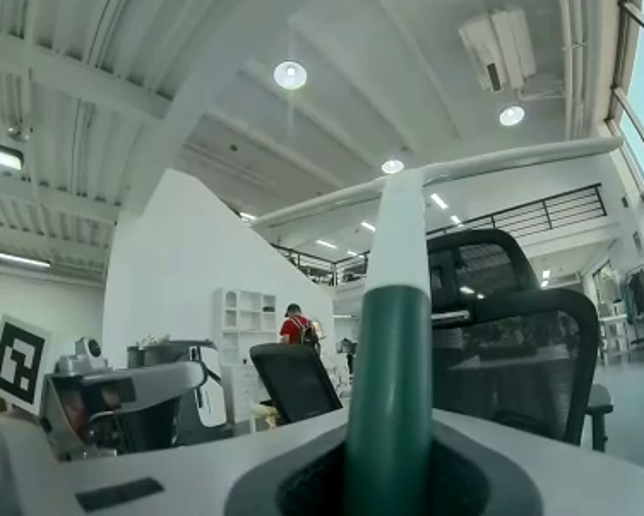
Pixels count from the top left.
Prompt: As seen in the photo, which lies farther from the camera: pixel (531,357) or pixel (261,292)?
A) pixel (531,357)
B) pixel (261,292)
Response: B

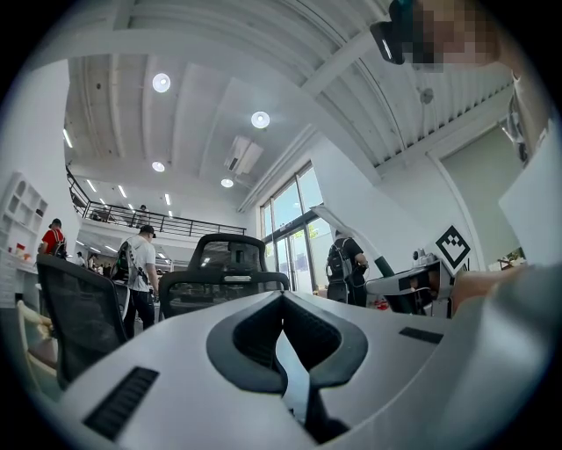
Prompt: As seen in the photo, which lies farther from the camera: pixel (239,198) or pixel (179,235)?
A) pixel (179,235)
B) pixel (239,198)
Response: B

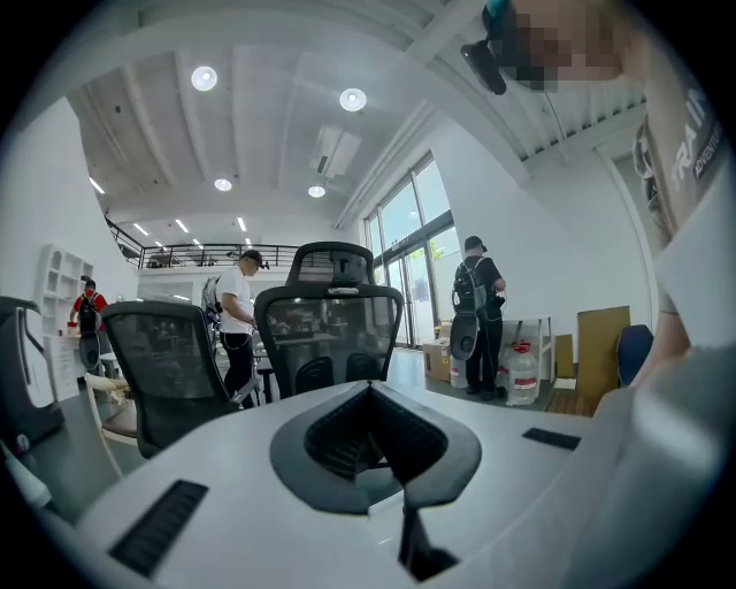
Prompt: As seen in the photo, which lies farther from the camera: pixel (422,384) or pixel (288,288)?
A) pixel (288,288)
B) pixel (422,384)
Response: B

